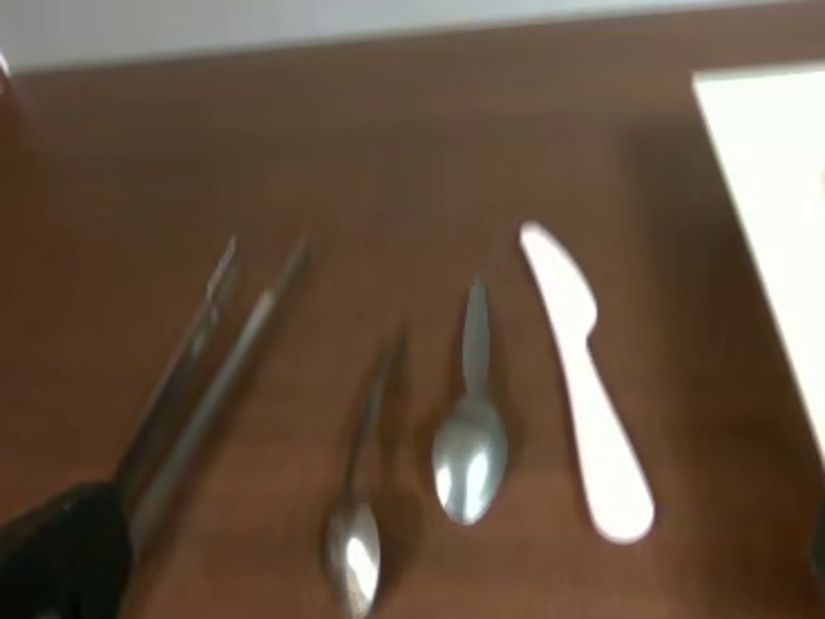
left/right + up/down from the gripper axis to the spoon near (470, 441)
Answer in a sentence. In the end effector's frame, pointing the fingers straight at the spoon near (470, 441) calls for a shift of 0.2 cm to the left and 11.0 cm down.
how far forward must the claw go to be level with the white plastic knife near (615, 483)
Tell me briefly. About 13.3 cm along the axis.
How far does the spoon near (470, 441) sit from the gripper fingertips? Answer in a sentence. I estimate 18.3 cm.
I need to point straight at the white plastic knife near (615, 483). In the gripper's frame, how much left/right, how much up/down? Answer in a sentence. It's 5.2 cm to the right and 11.9 cm down.
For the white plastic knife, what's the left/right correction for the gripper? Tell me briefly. Around 5.2 cm to the right.
